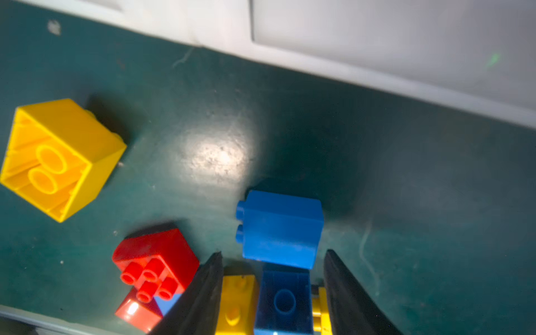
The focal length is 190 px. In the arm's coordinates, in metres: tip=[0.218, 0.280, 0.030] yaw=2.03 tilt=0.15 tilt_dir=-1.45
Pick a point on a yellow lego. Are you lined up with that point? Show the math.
Yellow lego: at (64, 152)
Where the gripper would land: (267, 255)
Offset right in the picture ≈ -0.089 m
Offset up in the picture ≈ 0.052 m
Picture right, in the arm's axes = (cos(yaw), sin(yaw)) = (cos(2.03), sin(2.03)) = (-0.443, 0.896)
Picture up, in the arm's axes = (-sin(yaw), cos(yaw)) = (-0.896, -0.443)
Move = offset right × picture right + offset up × picture up = -0.089 × (-0.443, 0.896) + 0.052 × (-0.896, -0.443) = (-0.007, -0.103) m
Target = tip + move = (0.218, 0.280) + (-0.007, -0.103) = (0.211, 0.177) m
Length of the move = √((-0.007)² + (-0.103)²) = 0.103 m
Lined up (within 0.02 m)? 0.103 ≥ 0.02, so no
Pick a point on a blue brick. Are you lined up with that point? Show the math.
Blue brick: at (280, 229)
Where the gripper would land: (267, 255)
Offset right in the picture ≈ 0.005 m
Offset up in the picture ≈ 0.015 m
Picture right, in the arm's axes = (cos(yaw), sin(yaw)) = (cos(2.03), sin(2.03)) = (-0.443, 0.896)
Picture up, in the arm's axes = (-sin(yaw), cos(yaw)) = (-0.896, -0.443)
Move = offset right × picture right + offset up × picture up = 0.005 × (-0.443, 0.896) + 0.015 × (-0.896, -0.443) = (-0.016, -0.002) m
Target = tip + move = (0.218, 0.280) + (-0.016, -0.002) = (0.202, 0.278) m
Length of the move = √((-0.016)² + (-0.002)²) = 0.016 m
Lined up (within 0.02 m)? 0.016 < 0.02, so yes
